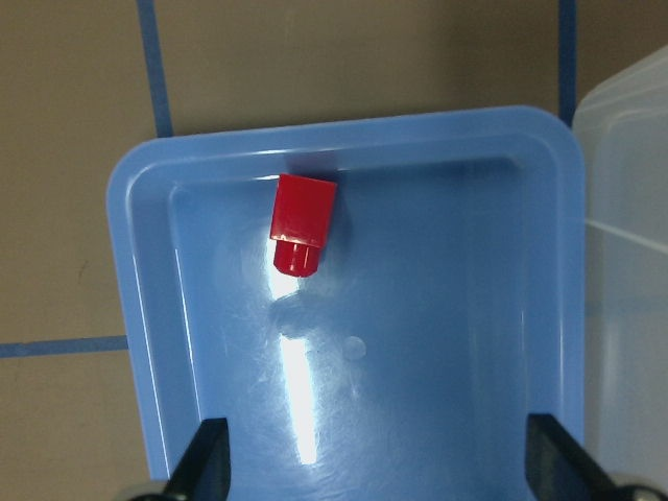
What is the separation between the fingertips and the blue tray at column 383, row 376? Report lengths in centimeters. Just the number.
15.9
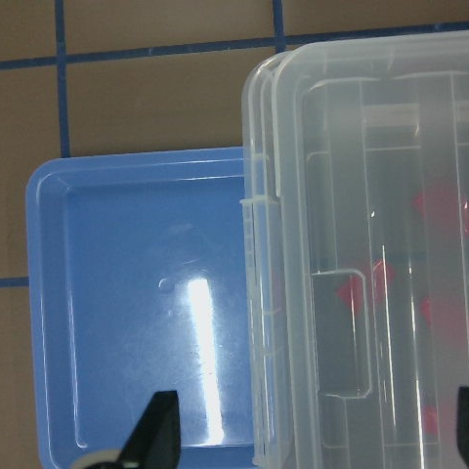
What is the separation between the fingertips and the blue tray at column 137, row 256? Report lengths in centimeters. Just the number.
36.6
